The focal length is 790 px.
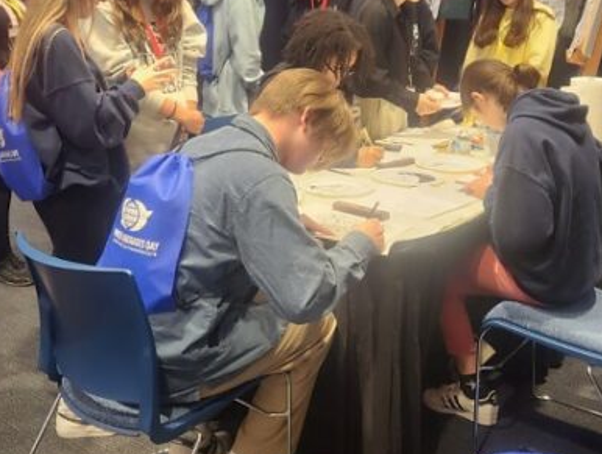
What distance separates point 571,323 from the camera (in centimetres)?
199

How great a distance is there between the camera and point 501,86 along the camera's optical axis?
2322mm

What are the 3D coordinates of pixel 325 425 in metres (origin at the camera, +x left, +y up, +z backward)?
(-0.06, -0.51, -2.15)

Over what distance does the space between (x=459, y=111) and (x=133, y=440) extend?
1.76m

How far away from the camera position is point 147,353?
4.94 feet

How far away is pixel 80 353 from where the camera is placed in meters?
1.62

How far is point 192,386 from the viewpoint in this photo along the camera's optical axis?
5.43 ft

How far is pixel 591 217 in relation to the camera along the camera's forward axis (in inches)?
79.4

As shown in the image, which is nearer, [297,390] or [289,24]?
[297,390]

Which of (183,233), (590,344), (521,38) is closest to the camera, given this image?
(183,233)

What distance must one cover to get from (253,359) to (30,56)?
0.93m

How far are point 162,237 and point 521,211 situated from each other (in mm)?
869

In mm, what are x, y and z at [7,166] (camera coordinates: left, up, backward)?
(754, 159, -2042)

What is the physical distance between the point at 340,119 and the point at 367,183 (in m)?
0.60

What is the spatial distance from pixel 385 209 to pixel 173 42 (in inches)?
39.5

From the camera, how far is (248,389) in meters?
1.78

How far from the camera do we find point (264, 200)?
1.54 m

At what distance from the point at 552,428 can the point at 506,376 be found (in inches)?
9.3

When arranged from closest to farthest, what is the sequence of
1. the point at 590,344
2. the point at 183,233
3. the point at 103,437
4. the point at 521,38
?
the point at 183,233 → the point at 590,344 → the point at 103,437 → the point at 521,38

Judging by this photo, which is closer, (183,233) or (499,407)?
(183,233)

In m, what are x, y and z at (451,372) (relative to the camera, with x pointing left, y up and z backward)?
(-0.47, -0.44, -2.50)

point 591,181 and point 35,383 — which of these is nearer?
point 591,181

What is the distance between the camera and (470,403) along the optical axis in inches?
93.7
